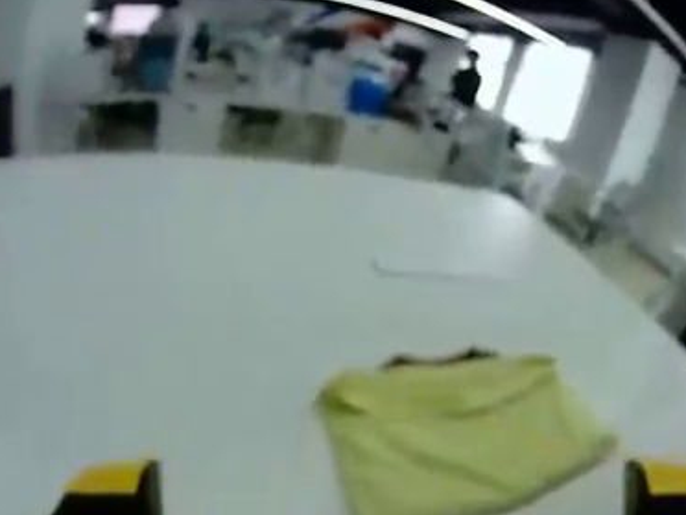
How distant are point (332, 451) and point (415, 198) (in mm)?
876

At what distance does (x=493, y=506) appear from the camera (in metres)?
0.310

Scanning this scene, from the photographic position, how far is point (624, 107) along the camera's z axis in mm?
3385

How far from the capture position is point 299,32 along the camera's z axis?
5.541 m

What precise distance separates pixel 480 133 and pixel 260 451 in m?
2.578

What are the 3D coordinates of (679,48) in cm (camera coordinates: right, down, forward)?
(358.4, -253.1, 268.5)

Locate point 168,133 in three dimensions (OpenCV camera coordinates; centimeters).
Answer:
(-107.1, -76.8, 215.3)

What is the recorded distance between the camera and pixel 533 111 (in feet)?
15.663

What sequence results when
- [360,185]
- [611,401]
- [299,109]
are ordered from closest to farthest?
[611,401] → [360,185] → [299,109]

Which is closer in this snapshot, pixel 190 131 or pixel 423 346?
pixel 423 346

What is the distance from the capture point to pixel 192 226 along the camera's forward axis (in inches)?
27.82

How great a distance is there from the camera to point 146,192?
2.609ft

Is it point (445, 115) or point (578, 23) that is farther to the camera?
point (578, 23)

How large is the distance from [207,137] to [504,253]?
200.2 cm

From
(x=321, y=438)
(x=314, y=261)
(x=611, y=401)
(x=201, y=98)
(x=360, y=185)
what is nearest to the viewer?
(x=321, y=438)

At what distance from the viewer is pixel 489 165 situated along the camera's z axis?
7.956ft

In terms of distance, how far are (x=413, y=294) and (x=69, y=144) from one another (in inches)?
122.44

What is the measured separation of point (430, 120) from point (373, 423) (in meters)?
2.702

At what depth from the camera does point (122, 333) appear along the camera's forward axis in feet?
1.419

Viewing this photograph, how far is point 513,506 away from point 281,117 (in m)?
5.005

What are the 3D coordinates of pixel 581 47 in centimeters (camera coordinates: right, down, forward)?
(298.7, -289.9, 392.6)

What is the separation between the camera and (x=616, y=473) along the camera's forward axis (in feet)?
1.179
